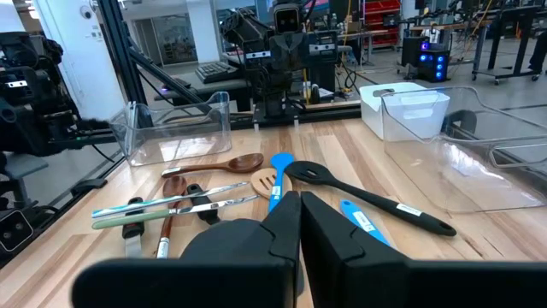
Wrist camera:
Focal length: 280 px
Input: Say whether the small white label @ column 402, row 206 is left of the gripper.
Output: nope
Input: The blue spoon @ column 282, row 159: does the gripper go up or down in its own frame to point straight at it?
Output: down
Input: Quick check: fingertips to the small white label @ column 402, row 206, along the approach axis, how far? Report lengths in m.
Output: 0.22 m
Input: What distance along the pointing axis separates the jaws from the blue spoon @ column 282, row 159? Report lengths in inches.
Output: 16 in
